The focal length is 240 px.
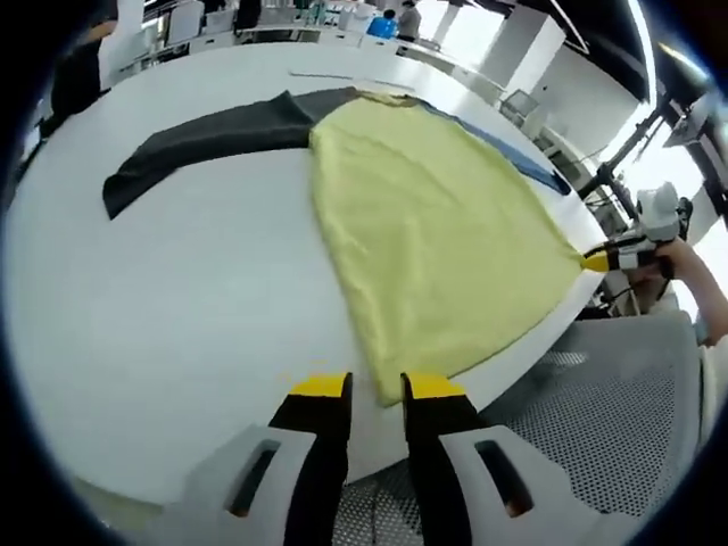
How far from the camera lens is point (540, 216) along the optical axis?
296 mm

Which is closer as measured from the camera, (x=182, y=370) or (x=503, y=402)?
(x=182, y=370)

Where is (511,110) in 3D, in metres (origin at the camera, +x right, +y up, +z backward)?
(1.819, 2.129, -2.295)

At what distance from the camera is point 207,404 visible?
9.6 centimetres

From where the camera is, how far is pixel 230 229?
0.154 meters

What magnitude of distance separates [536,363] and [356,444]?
165 mm

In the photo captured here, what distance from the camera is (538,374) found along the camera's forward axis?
0.162 metres

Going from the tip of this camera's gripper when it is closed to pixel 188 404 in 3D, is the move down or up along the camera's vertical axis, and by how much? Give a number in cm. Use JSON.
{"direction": "down", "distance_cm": 2.6}

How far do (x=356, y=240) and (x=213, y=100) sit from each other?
358mm

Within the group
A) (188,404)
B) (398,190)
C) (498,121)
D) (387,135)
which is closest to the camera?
(188,404)

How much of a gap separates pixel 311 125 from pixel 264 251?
0.179 m

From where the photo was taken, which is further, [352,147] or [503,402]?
[352,147]

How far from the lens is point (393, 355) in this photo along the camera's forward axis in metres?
0.142

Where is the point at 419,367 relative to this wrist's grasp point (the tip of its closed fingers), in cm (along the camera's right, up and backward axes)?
(3.1, -1.0, -1.7)

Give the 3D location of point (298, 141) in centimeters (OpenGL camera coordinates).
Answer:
(-8.1, 13.8, -22.2)

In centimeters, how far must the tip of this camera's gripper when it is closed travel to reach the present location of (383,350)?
2.0

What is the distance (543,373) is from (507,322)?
0.064 meters

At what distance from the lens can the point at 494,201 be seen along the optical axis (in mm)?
267

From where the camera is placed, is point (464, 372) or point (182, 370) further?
point (464, 372)

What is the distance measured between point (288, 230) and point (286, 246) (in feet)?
0.047

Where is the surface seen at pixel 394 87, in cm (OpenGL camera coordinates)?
(4.5, 42.1, -43.4)

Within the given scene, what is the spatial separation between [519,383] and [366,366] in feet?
0.416

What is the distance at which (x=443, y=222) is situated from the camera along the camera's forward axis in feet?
0.705

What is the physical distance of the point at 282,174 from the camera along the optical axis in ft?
0.639

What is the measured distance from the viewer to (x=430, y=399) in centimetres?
8.1

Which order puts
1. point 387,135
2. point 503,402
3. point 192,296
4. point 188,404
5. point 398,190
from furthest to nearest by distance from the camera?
point 387,135
point 398,190
point 503,402
point 192,296
point 188,404

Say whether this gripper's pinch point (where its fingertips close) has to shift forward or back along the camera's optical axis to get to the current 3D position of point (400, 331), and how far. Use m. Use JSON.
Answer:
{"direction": "forward", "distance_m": 0.027}
